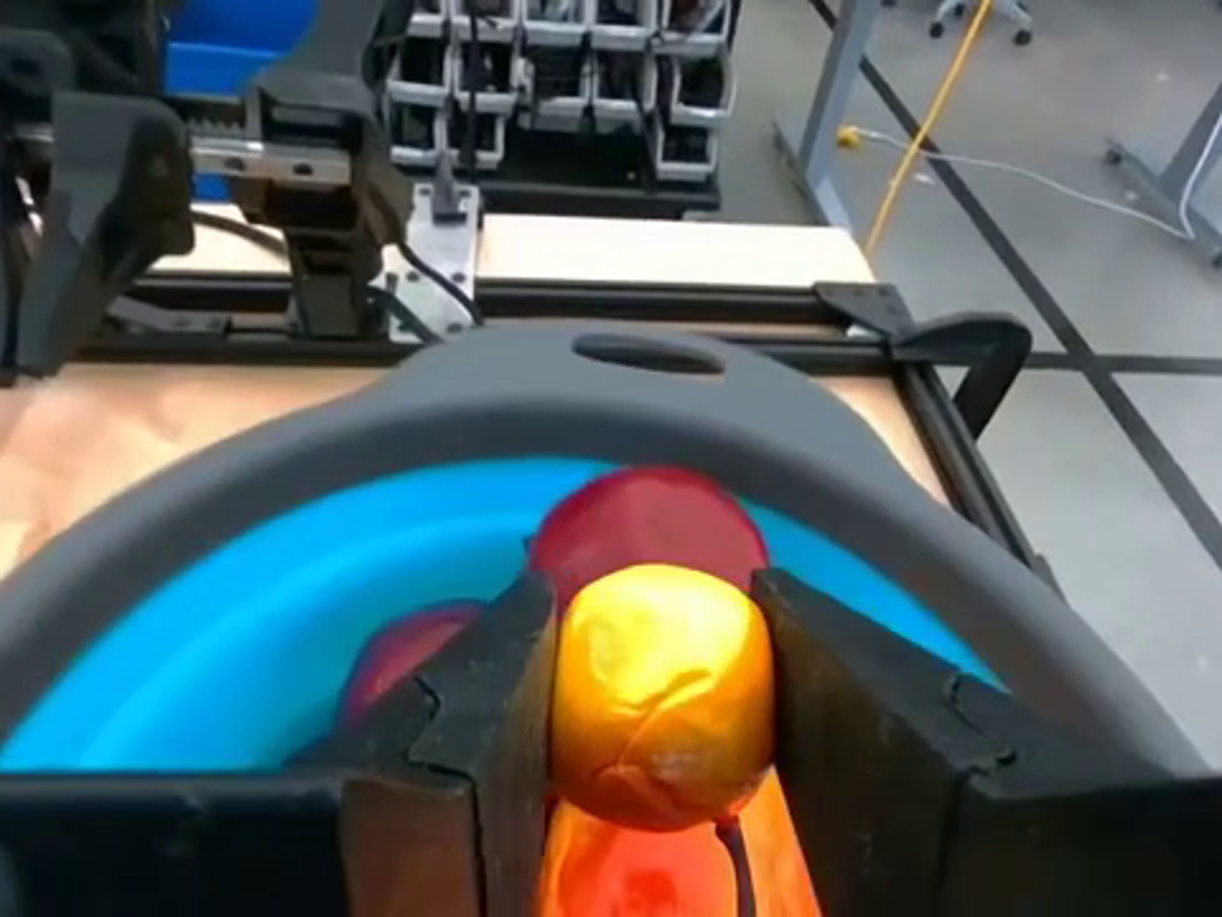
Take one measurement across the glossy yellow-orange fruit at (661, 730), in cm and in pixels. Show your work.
Actual span ≈ 2.8 cm
Edge pixels: (661, 566), (661, 829)
Apparent span = 829 − 566 = 263 px
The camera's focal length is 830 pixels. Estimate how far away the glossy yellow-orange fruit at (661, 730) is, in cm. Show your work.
Depth = focal length × actual span ÷ apparent span = 830 × 2.8 ÷ 263 = 8.8 cm
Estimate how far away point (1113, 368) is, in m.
2.02
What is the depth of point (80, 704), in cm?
13.5
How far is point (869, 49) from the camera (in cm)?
334.4
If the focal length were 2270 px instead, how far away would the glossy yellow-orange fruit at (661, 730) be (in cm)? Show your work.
Depth = focal length × actual span ÷ apparent span = 2270 × 2.8 ÷ 263 = 24.2 cm
